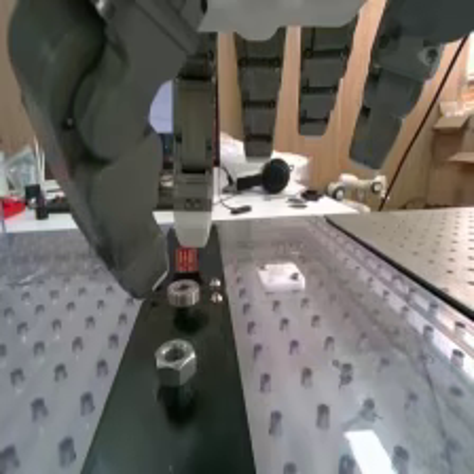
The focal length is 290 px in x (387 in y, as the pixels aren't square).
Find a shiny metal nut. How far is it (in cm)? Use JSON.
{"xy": [176, 362], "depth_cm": 13.5}
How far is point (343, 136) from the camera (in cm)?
266.4
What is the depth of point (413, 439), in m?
0.128
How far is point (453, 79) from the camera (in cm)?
273.5
